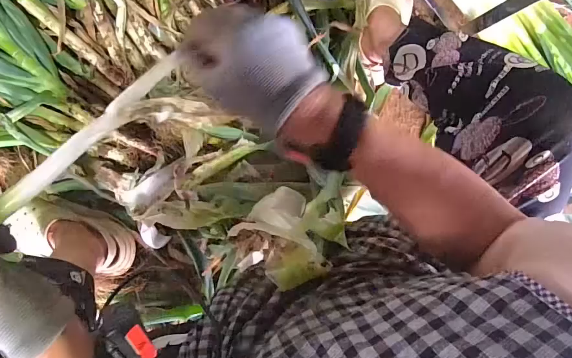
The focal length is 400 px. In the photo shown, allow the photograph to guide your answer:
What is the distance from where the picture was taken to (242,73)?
0.936 ft

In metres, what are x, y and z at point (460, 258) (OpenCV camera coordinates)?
(0.162, 0.068, 0.337)

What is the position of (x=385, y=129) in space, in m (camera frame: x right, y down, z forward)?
(0.079, -0.041, 0.312)

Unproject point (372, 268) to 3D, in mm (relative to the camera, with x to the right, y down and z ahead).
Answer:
(89, 90, 392)

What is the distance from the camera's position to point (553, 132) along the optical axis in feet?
1.26

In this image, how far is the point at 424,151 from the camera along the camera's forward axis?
12.40 inches

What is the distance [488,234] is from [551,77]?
24.3 cm

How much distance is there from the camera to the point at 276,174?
595 mm

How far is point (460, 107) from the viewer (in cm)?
53.3

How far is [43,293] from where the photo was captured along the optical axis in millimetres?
230

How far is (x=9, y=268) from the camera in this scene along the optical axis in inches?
8.31

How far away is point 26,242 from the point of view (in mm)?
594

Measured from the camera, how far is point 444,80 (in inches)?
21.49
